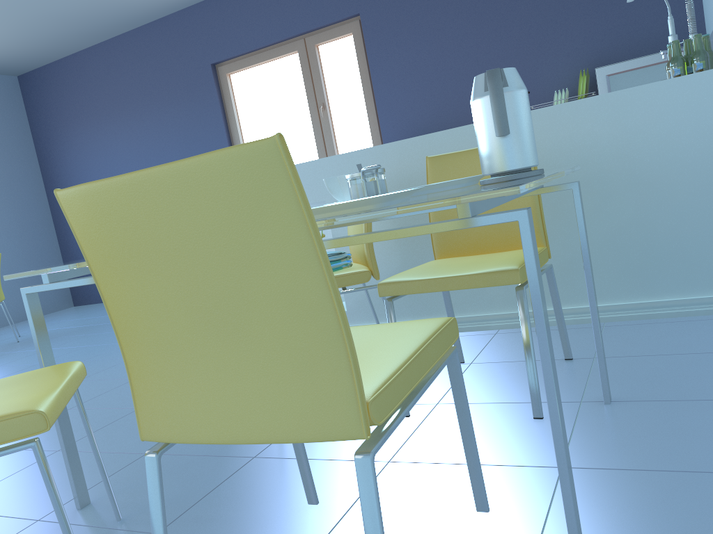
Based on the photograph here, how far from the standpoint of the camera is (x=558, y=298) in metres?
1.85

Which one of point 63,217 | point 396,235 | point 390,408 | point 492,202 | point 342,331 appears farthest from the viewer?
point 63,217

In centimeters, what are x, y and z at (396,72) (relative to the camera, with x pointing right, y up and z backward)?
(30, 148, -469)

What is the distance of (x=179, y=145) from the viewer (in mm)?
5722

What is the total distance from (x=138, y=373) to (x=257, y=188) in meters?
0.36

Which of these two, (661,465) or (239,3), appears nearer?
(661,465)

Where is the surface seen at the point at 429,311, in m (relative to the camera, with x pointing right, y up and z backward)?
(0.30, -0.19, -2.55)

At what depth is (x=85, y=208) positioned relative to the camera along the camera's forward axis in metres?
0.77

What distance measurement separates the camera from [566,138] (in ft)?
7.19

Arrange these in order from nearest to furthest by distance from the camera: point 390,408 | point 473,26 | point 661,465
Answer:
point 390,408 < point 661,465 < point 473,26

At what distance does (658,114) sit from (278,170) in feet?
5.93

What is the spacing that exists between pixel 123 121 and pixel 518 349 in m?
5.05

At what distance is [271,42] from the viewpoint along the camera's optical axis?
511cm

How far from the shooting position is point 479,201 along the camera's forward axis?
988mm

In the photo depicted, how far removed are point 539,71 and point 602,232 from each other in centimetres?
242

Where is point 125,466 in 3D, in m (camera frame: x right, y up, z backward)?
(-0.64, -0.56, -1.72)

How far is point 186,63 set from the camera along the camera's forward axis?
5.52 meters

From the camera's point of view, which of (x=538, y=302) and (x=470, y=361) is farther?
(x=470, y=361)

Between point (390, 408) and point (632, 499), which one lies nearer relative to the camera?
point (390, 408)

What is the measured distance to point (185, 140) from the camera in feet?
18.6

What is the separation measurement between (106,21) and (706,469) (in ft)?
18.6

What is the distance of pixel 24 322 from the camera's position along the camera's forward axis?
6130 mm

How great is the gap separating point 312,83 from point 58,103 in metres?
2.95
